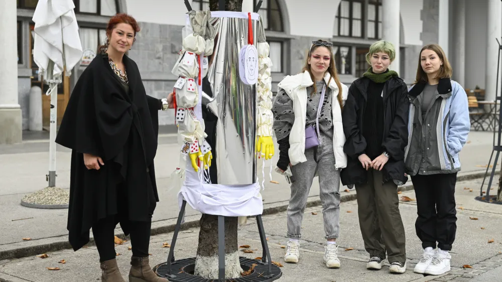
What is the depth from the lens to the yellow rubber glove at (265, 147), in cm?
487.5
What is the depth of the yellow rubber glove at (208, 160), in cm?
466.8
